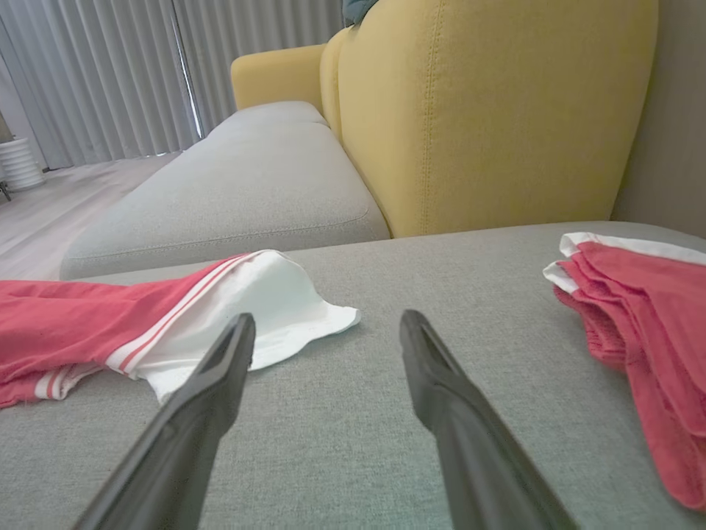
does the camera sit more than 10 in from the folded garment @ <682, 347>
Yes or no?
no
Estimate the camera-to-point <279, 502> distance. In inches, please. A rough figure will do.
6 in
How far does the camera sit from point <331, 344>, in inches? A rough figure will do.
9 in
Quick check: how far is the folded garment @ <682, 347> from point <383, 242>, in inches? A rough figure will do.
11 in
